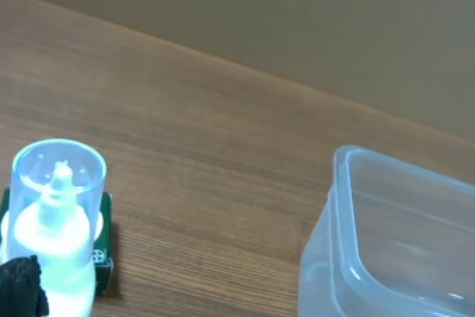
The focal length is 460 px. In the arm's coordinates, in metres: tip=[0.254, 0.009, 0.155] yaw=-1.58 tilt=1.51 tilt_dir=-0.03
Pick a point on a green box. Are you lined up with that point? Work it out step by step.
Green box: at (104, 264)
Where the gripper would land if lowered straight down: below the picture
Gap right in the picture ≈ -0.045 m
Gap up in the picture ≈ 0.118 m
Picture right, in the arm's axes = (cos(yaw), sin(yaw)) = (cos(-1.58), sin(-1.58)) = (-0.009, -1.000)
Picture up, in the arm's axes = (-sin(yaw), cos(yaw)) = (1.000, -0.009)
Move = gap right × picture right + gap up × picture up = -0.045 × (-0.009, -1.000) + 0.118 × (1.000, -0.009) = (0.118, 0.044) m
Target = tip + move = (0.254, 0.009) + (0.118, 0.044) = (0.372, 0.053) m
Distance to move = √(0.118² + 0.044²) = 0.126 m
Lined up (within 0.02 m)? 0.126 ≥ 0.02, so no
